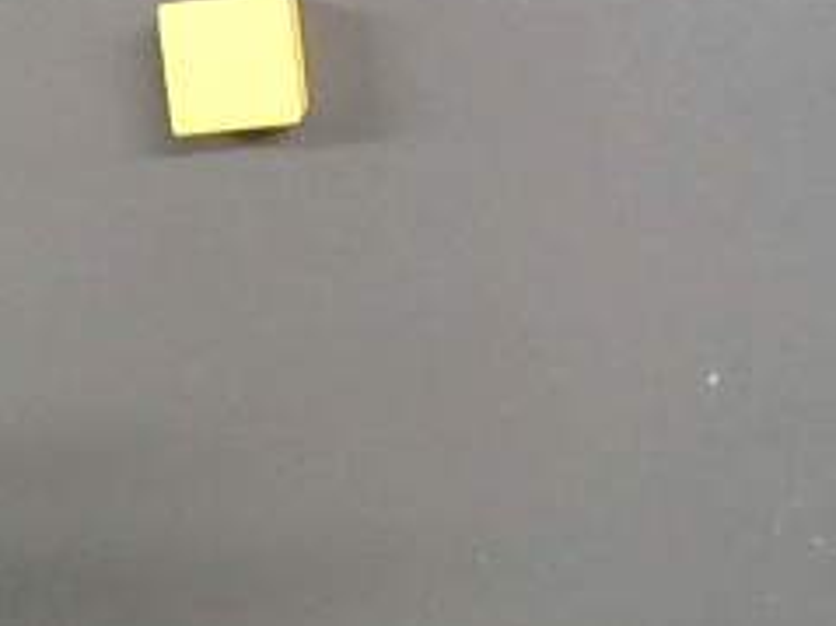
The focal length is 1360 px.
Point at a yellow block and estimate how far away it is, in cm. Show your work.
Location: (239, 43)
Endpoints: (166, 70), (302, 57)
Apparent size = √((302 - 166)² + (70 - 57)²) = 137 px
Actual size ≈ 5.1 cm
Distance = focal length × actual size / apparent size = 1360 × 5.1 / 137 = 50.6 cm
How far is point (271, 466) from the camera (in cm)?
58.6
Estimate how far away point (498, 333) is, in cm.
57.3
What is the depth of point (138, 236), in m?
0.573
